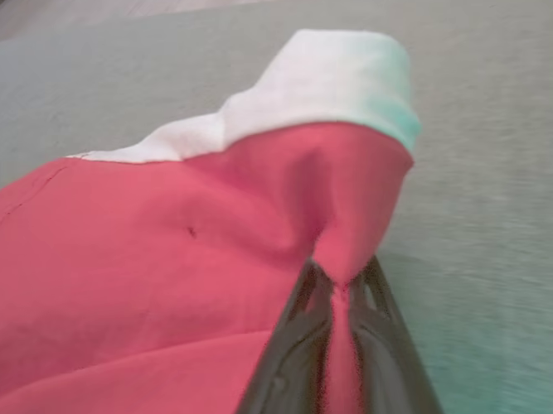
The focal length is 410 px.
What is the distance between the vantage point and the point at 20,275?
13.8cm

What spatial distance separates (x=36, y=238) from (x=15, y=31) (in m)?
1.843

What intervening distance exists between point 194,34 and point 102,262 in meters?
0.237

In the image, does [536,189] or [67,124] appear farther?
[67,124]

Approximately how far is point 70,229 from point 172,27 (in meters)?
0.250

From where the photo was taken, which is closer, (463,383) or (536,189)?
(463,383)

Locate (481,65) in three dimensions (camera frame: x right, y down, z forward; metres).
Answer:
(0.098, -0.069, 0.187)

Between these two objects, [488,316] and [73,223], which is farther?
[73,223]

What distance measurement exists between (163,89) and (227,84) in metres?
0.048

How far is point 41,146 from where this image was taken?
280 mm

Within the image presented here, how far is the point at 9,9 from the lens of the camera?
1832 mm

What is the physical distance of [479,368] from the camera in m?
0.113

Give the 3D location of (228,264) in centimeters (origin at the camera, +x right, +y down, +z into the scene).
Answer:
(-1.3, 1.7, 11.9)

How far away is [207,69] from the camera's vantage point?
27.0cm

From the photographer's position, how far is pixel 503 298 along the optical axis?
0.398 feet

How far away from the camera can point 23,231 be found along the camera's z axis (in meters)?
0.150

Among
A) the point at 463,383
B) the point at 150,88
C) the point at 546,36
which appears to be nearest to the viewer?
the point at 463,383

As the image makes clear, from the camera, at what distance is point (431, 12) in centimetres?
23.5

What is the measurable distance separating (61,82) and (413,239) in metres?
0.303

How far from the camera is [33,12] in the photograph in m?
1.699

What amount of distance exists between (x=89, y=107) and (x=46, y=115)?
36mm

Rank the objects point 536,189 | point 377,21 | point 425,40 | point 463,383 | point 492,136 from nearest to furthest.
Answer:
point 463,383
point 536,189
point 492,136
point 425,40
point 377,21

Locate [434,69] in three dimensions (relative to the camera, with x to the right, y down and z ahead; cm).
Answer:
(7.8, -6.9, 19.7)
